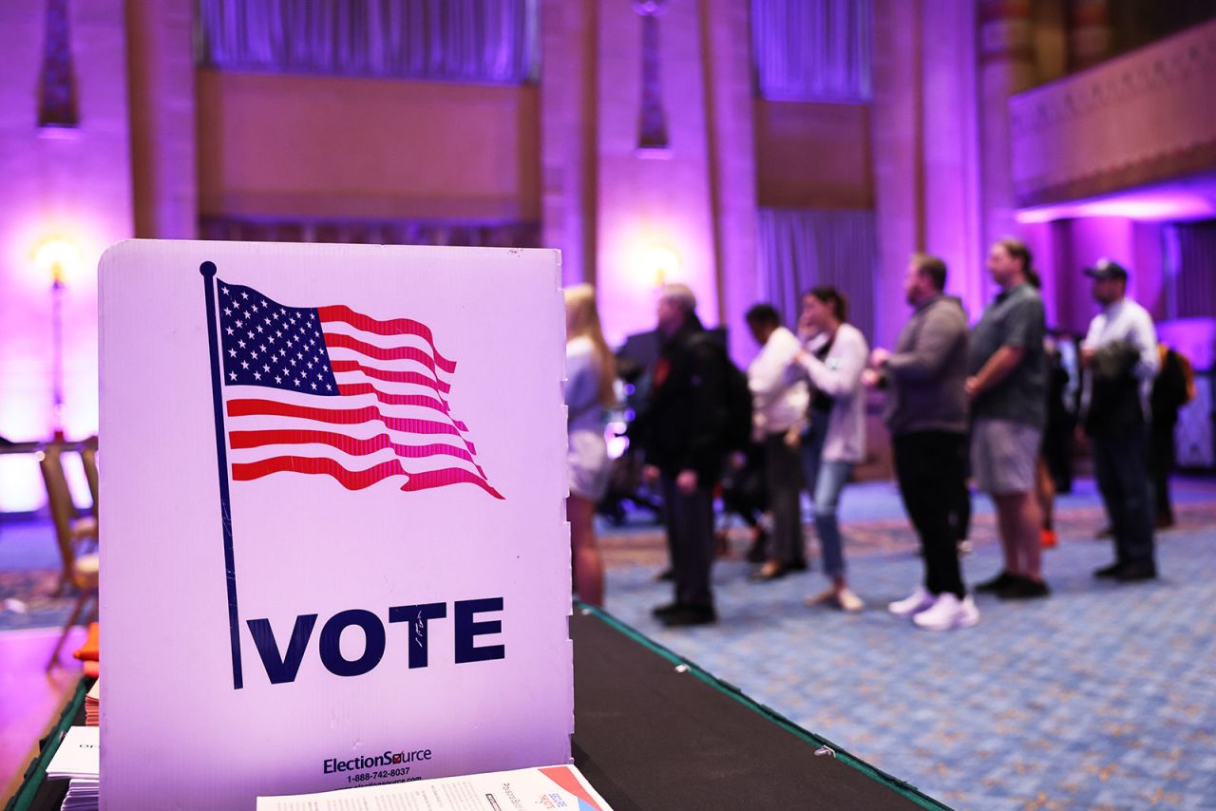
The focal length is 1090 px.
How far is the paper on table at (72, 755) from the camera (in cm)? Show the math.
Endpoints: (46, 770), (99, 770)
Actual size ≈ 4.8 cm
Size in the image = 99 - 46 = 53 px
Depth = focal length × actual size / size in the image = 1090 × 4.8 / 53 = 98.7 cm
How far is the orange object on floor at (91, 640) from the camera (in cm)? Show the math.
Endpoints: (92, 622), (92, 661)
Actual size ≈ 4.5 cm
Size in the image = 661 - 622 = 39 px
Depth = focal length × actual size / size in the image = 1090 × 4.5 / 39 = 125.8 cm
